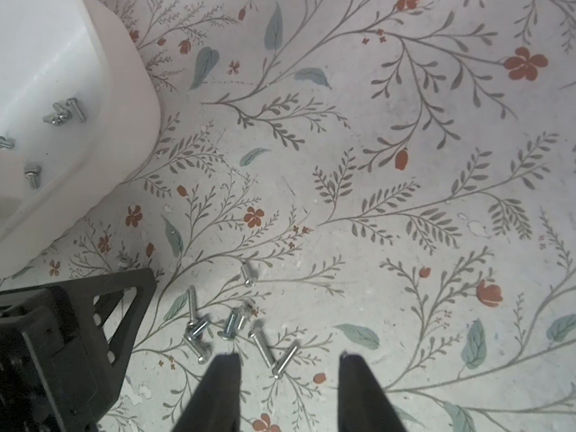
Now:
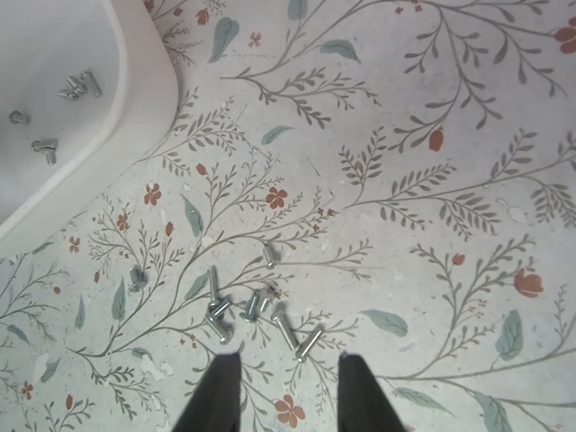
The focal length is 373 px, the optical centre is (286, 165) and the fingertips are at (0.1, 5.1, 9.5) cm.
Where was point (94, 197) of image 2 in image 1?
[76, 220]
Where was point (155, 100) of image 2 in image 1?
[138, 123]
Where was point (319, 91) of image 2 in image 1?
[294, 115]
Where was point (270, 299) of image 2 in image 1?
[248, 316]
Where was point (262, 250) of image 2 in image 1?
[239, 268]
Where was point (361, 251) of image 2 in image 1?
[334, 267]
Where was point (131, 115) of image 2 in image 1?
[114, 137]
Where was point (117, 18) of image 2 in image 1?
[101, 46]
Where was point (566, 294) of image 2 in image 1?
[524, 302]
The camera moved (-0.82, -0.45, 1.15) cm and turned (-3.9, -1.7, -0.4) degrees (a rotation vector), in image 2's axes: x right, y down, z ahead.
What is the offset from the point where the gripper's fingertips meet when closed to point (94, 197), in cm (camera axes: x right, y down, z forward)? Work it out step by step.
Same point in image 1: (76, 220)
Lens distortion: small
Corrected for the turn = (76, 220) rotated by (3.9, 1.7, 0.4) degrees = (92, 192)
Parallax in y = 192 - 197 = -5 px, too small to triangulate
Estimated depth ≈ 29.5 cm
Right of the camera ≈ -15.2 cm
Down from the camera ≈ 2.3 cm
Offset = (right, down, depth) - fingertips = (-15.2, 2.3, 29.5) - (0.1, 5.1, 9.5) = (-15.3, -2.8, 20.0) cm
Would the fingertips close on that exact spot? no
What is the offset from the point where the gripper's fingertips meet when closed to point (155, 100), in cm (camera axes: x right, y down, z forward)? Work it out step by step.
Same point in image 1: (138, 123)
Lens distortion: small
Corrected for the turn = (138, 123) rotated by (3.9, 1.7, 0.4) degrees = (150, 97)
Parallax in x = 150 - 155 = -5 px, too small to triangulate
Estimated depth ≈ 24.7 cm
Right of the camera ≈ -8.7 cm
Down from the camera ≈ -4.0 cm
Offset = (right, down, depth) - fingertips = (-8.7, -4.0, 24.7) - (0.1, 5.1, 9.5) = (-8.8, -9.1, 15.2) cm
Would the fingertips close on that exact spot? no
